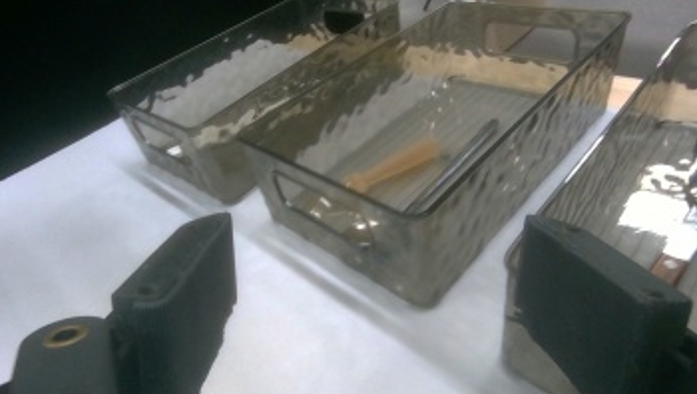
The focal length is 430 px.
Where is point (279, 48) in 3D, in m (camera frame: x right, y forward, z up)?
(-0.082, 0.519, 0.177)

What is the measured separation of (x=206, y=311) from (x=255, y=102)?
0.280 m

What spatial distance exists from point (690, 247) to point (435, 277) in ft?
0.496

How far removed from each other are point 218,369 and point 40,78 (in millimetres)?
527

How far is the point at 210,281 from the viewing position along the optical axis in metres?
0.079

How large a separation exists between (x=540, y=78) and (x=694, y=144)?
0.430 ft

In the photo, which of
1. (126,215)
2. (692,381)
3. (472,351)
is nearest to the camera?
(692,381)

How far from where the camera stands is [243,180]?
35.8 centimetres

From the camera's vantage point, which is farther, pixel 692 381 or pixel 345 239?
pixel 345 239

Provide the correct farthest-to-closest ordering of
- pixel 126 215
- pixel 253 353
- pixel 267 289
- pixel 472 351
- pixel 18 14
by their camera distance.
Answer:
pixel 18 14 > pixel 126 215 > pixel 267 289 > pixel 253 353 > pixel 472 351

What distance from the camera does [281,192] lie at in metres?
0.292

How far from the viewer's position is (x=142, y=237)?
0.346 m

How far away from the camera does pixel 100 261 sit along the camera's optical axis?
1.089 feet

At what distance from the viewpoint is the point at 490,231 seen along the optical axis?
0.272 m

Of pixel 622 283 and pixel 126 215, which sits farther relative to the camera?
pixel 126 215

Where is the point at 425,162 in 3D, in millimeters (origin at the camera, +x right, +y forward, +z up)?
(60, 345, 27)

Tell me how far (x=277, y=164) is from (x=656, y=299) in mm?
220

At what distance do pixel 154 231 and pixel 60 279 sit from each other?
0.249 feet

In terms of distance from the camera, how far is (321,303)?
267mm

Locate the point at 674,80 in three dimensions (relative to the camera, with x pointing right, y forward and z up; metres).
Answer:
(0.231, 0.315, 0.083)

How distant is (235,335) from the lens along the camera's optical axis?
0.259 m

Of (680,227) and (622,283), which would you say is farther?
(680,227)

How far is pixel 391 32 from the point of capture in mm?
440
